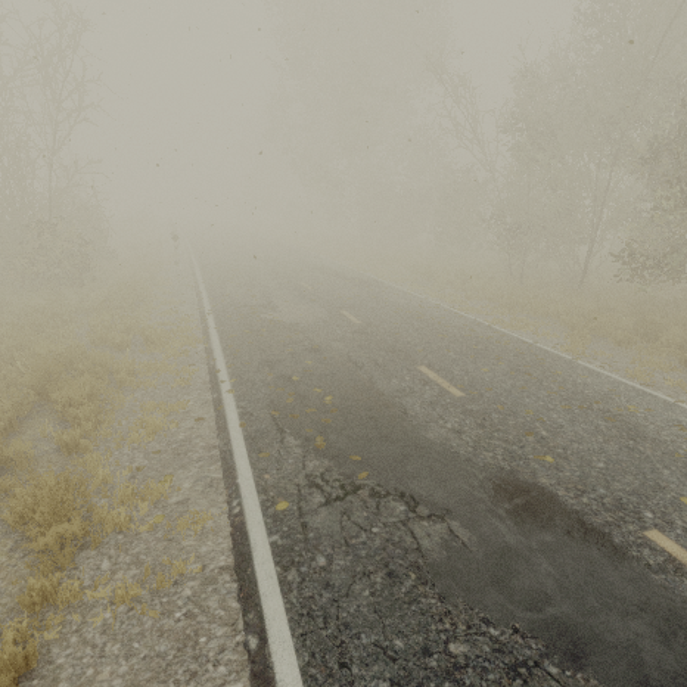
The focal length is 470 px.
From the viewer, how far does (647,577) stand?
4.00 meters

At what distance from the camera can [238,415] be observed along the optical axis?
23.7ft

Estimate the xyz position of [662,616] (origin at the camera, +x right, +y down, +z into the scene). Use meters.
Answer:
(2.48, 2.13, 3.62)

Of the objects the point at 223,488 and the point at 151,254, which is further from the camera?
the point at 151,254

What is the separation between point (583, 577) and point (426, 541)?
135 cm

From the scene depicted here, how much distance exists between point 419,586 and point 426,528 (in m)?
0.73

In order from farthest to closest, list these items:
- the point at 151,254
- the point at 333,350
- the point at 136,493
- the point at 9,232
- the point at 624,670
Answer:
the point at 151,254 → the point at 9,232 → the point at 333,350 → the point at 136,493 → the point at 624,670

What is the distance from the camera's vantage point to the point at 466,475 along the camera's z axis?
5503mm

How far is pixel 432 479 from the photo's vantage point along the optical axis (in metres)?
5.43

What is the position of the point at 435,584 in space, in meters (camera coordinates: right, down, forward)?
(0.78, 2.04, 3.97)

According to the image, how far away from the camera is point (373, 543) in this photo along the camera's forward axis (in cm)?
447

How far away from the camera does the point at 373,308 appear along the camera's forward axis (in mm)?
13995

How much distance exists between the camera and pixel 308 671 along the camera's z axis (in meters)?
3.30

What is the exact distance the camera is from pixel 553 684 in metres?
3.13

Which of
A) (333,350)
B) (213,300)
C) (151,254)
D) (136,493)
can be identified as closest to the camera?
(136,493)

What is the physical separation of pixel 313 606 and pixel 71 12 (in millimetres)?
19933

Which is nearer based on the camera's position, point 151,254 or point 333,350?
point 333,350

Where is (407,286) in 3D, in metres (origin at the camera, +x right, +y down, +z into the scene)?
(2.64, -2.33, 19.37)

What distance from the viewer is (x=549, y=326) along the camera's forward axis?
530 inches

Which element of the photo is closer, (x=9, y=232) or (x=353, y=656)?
(x=353, y=656)

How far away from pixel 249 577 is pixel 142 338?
808 centimetres

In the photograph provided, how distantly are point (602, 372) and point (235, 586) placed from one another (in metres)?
8.16
